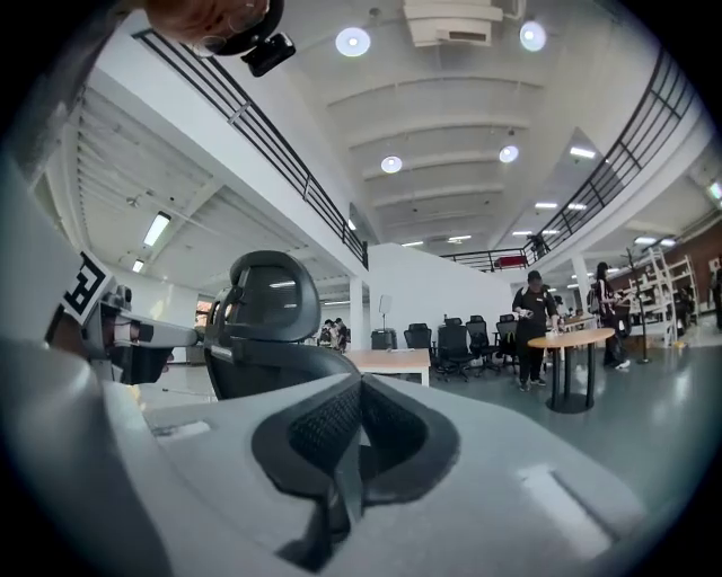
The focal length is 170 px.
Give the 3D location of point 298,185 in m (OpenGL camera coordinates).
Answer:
(-1.038, 1.647, -2.375)

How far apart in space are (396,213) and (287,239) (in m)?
5.774

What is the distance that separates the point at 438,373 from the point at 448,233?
7.634m

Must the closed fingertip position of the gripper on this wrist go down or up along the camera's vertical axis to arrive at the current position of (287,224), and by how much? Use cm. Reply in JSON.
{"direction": "up", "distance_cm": 85.6}

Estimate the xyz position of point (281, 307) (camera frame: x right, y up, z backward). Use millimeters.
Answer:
(-158, -35, -308)

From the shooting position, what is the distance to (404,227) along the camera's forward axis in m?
7.999

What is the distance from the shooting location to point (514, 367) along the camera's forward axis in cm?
254.2

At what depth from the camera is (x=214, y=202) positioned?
161.2cm

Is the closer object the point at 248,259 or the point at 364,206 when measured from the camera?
the point at 248,259

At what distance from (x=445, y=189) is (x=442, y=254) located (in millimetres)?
4164

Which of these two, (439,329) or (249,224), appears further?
(439,329)

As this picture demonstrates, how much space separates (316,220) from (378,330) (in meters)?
2.674

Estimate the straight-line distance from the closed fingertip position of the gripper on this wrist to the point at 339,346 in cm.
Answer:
484.4

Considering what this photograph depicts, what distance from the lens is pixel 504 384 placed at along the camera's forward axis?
2.002m

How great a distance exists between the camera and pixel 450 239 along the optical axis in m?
8.310

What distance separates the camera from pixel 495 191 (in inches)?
211.26

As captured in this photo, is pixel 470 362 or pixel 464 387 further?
pixel 470 362

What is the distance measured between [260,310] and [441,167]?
22.375ft

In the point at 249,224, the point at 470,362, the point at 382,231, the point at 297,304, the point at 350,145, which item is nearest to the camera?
the point at 297,304

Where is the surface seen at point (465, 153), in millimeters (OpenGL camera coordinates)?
(3287, 4384, -4188)

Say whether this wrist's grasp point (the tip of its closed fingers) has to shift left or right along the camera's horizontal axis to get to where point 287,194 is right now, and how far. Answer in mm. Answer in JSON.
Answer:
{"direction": "left", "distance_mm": 912}

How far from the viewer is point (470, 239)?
851.4 centimetres

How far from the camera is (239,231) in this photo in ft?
7.554

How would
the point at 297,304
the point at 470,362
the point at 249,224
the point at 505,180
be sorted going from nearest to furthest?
the point at 297,304, the point at 249,224, the point at 470,362, the point at 505,180

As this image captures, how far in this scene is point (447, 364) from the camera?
3141 millimetres

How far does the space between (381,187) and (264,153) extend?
5145mm

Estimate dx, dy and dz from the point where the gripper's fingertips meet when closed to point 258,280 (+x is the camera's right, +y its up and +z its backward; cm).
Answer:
(-21.1, 7.1, -21.6)
